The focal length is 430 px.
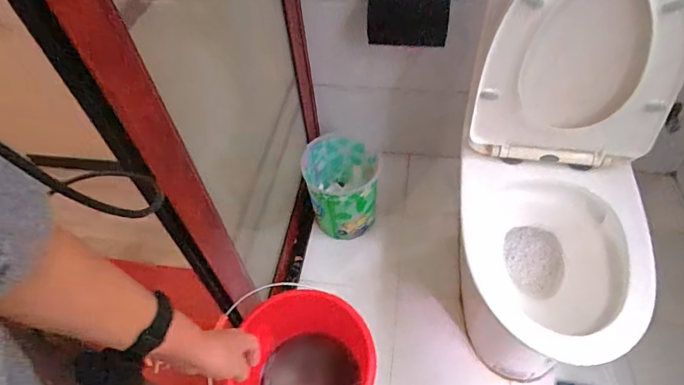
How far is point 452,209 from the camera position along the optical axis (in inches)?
61.23

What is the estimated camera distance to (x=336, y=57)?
135.0cm

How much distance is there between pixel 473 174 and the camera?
1075 millimetres

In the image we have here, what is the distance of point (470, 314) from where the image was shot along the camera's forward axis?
3.897 feet

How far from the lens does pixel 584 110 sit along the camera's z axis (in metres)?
0.931

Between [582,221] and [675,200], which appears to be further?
[675,200]

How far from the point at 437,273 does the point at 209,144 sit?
0.886 m

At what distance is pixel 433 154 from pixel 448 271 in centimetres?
41.5

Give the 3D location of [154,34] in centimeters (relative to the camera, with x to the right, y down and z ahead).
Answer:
(-46.5, -39.3, 106.6)

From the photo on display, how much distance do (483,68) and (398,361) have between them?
778 mm

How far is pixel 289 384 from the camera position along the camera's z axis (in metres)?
1.038

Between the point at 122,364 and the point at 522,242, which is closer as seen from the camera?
the point at 122,364

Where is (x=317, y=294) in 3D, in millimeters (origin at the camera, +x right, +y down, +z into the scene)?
(-55, 229, 981)

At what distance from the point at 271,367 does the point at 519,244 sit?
2.233ft

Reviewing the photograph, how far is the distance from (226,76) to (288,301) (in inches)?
24.12

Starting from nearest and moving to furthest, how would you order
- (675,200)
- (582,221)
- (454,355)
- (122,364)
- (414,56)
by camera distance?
(122,364) < (582,221) < (454,355) < (414,56) < (675,200)

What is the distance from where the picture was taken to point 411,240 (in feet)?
5.220

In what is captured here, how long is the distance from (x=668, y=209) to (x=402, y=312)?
964 millimetres

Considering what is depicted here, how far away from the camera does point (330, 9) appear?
1.206m

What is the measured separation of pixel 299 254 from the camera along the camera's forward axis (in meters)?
1.365

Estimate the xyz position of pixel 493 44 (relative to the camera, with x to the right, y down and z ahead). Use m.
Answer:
(0.314, -0.306, 0.890)

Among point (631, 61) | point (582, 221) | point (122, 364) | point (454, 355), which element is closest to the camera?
point (122, 364)

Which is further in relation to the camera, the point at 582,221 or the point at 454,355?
the point at 454,355
